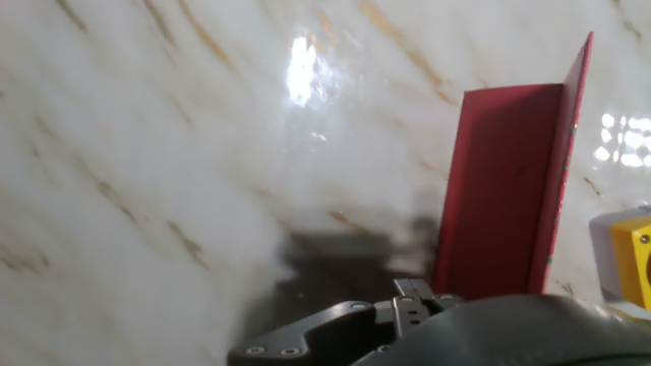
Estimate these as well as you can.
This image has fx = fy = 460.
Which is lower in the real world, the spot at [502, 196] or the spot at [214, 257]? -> The spot at [214, 257]
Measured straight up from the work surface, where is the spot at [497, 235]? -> Approx. 67 mm
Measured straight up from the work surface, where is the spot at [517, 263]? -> Approx. 90 mm
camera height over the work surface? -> Approx. 420 mm
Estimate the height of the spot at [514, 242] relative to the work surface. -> Approx. 85 mm
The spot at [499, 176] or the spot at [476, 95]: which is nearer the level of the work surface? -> The spot at [476, 95]
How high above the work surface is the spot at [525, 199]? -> Approx. 86 mm
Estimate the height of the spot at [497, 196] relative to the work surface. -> Approx. 60 mm
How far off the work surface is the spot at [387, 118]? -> Approx. 0 mm
